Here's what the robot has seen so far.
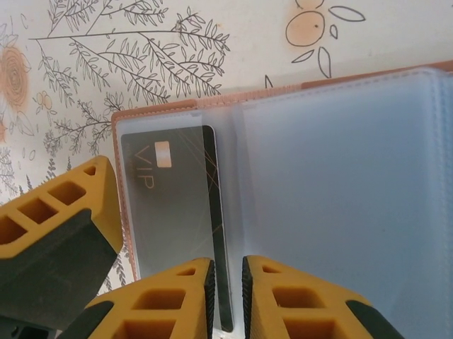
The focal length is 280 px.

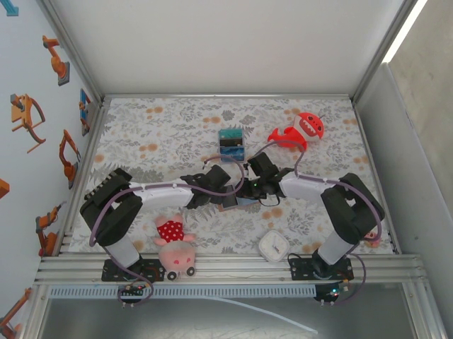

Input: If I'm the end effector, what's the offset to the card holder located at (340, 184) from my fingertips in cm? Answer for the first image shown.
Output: right by 3.5 cm, up by 2.8 cm, forward by 0.9 cm
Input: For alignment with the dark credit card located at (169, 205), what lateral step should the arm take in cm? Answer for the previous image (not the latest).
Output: left by 2.6 cm
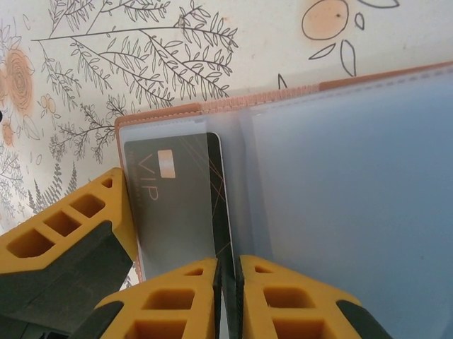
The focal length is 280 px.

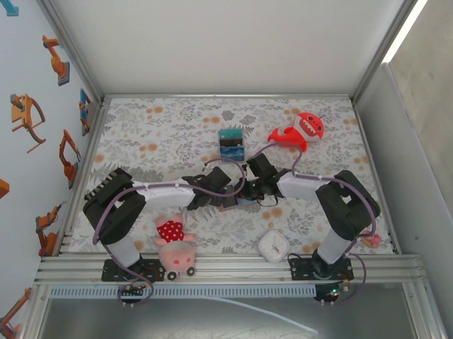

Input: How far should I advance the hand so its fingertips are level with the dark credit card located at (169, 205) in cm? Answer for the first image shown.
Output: 3.7 cm
